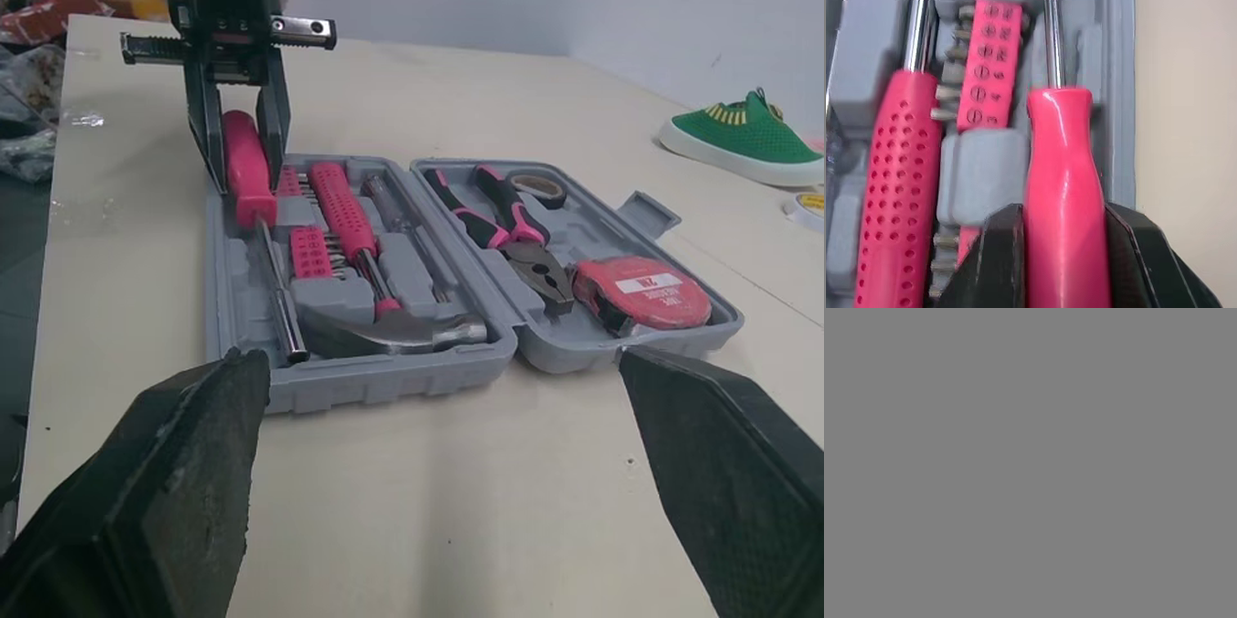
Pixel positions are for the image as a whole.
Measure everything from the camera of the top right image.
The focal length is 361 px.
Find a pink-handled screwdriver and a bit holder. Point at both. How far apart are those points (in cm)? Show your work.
Pink-handled screwdriver: pixel (888, 245), depth ≈ 10.0 cm
Bit holder: pixel (986, 72), depth ≈ 11.0 cm
Offset across the image ≈ 5.7 cm
Depth offset = 11.0 − 10.0 = 1.0 cm
Straight-line distance = √(offset across the image² + depth offset²) = √(5.7² + 1.0²) = 5.8 cm
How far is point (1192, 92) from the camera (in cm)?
13.6
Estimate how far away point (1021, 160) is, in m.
0.106
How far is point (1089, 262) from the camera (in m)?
0.081
